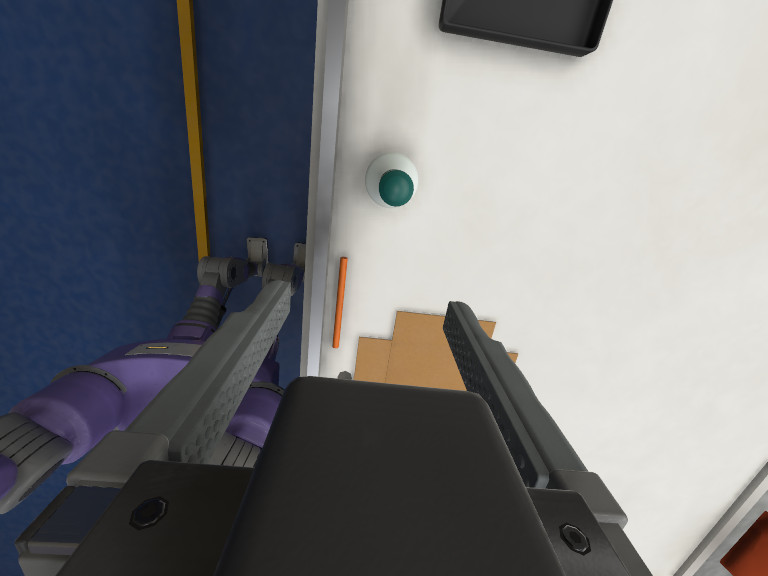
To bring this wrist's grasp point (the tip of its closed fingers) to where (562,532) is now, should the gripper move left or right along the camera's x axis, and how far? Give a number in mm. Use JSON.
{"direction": "right", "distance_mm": 37}

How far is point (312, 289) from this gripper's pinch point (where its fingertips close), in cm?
36.5

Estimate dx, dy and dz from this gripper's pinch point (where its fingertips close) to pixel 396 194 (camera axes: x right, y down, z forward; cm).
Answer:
(1.9, -9.8, 13.5)

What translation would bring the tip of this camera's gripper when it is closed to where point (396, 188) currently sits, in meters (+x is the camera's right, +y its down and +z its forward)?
(0.019, -0.103, 0.133)

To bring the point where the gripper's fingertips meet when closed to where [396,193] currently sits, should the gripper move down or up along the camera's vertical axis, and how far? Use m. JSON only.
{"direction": "up", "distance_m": 0.098}

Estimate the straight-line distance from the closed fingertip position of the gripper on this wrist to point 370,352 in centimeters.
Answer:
43.8

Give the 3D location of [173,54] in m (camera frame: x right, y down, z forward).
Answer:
(-0.750, -0.832, 1.147)

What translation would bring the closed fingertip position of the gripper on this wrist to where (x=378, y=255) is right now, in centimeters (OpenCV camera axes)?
(-0.1, -6.3, 35.9)

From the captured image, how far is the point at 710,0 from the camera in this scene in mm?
408

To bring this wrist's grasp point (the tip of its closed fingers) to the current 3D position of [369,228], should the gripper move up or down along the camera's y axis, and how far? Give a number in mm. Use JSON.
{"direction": "up", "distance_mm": 104}

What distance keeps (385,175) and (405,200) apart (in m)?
0.030

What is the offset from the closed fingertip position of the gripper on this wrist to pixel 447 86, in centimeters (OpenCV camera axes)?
(9.4, -28.3, 26.9)

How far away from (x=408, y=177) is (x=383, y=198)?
0.100 ft

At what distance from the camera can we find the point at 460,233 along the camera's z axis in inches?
20.33

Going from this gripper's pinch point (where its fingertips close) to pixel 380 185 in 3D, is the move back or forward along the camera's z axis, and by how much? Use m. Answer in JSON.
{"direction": "forward", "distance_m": 0.139}

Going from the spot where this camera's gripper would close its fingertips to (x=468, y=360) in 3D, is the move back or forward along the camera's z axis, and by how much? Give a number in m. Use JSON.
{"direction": "back", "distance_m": 0.040}

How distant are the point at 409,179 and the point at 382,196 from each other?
30 millimetres

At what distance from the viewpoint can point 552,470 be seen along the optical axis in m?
0.077

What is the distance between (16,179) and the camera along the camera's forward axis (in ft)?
4.240

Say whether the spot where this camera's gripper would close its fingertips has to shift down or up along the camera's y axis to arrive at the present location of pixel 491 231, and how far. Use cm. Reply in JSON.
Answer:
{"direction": "up", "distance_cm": 10.0}
